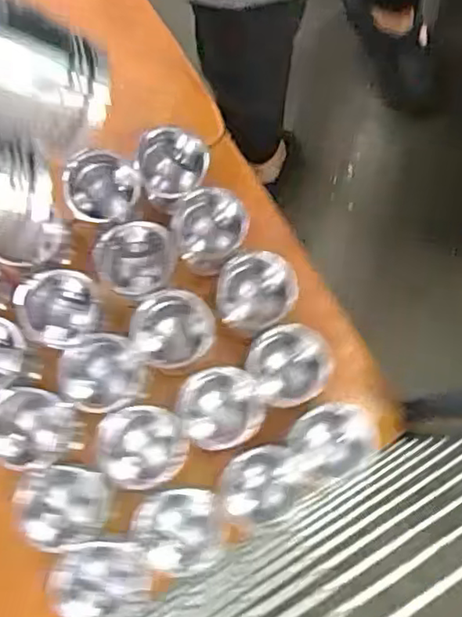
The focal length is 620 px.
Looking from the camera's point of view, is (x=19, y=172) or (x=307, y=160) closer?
(x=19, y=172)

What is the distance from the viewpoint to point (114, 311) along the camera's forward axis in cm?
80.4

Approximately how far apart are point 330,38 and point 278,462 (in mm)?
771

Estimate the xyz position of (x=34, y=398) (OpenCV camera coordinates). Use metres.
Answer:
(-0.227, 0.104, 0.727)

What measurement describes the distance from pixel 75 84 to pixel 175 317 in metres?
0.384

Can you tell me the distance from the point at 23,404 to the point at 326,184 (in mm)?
678

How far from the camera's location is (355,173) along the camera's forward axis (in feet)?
3.768

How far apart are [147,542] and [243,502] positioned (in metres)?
0.114

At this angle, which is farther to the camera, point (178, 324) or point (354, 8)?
point (354, 8)

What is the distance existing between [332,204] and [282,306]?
467mm

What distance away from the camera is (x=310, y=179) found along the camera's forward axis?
3.706 ft

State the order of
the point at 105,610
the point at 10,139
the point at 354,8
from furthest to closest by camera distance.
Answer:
1. the point at 354,8
2. the point at 105,610
3. the point at 10,139

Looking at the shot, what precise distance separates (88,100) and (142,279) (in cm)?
34.0

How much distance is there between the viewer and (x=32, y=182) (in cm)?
45.4

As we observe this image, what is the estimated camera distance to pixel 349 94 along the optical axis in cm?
113.1

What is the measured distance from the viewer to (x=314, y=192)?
1133 mm

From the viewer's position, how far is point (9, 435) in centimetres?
72.7

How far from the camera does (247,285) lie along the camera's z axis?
767mm

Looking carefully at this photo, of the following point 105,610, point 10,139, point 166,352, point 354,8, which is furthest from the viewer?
point 354,8

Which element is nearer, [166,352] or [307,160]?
[166,352]

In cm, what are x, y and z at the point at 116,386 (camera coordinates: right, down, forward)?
(-13.9, 9.4, 76.1)

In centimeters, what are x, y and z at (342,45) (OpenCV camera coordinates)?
(20.1, -47.2, 110.6)

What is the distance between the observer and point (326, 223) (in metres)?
1.141
